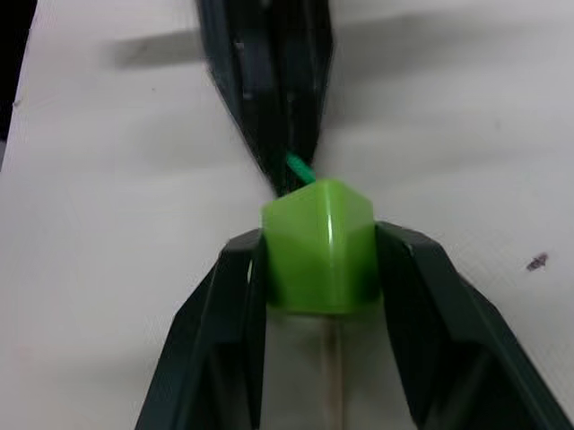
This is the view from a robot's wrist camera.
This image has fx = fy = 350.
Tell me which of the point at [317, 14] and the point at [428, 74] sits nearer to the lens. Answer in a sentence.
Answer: I'd say the point at [317, 14].
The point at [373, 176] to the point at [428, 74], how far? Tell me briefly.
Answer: Roughly 4.1 cm.
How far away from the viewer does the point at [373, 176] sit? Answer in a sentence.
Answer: I'd say 10.3 cm.
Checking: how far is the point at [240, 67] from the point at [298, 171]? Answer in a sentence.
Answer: That's roughly 2.9 cm.
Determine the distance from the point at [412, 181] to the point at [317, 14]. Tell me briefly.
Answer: Somewhere around 5.2 cm.
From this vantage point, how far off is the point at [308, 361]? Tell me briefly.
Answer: Somewhere near 8.6 cm.
